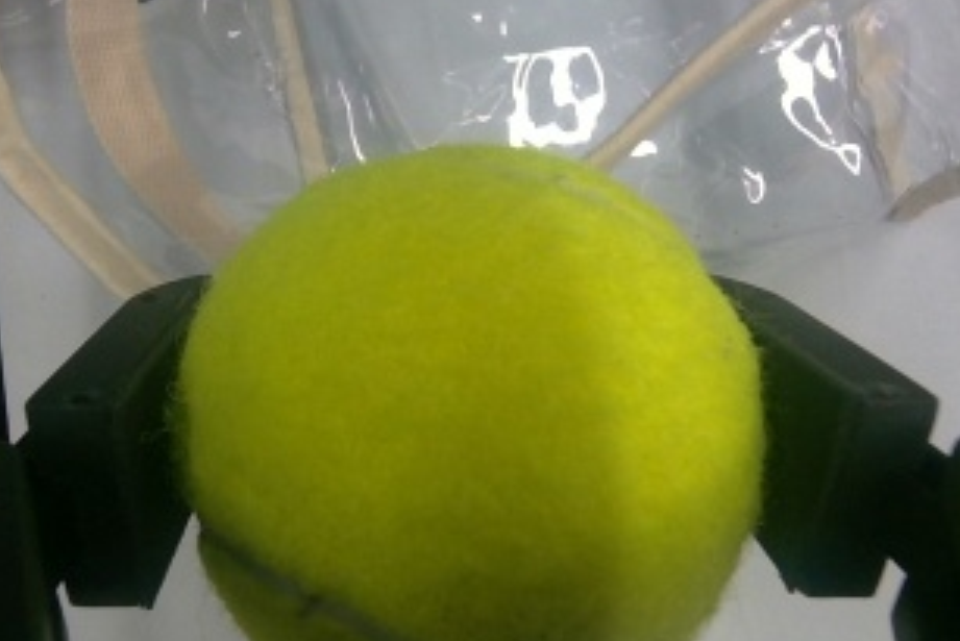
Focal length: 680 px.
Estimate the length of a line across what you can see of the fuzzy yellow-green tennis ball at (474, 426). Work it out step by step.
True size ≈ 6.6 cm
Endpoints: (186, 426), (761, 426)
Size in the image = 761 - 186 = 575 px
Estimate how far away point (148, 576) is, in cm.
7.9
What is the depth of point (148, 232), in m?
0.304
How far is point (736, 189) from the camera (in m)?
0.286
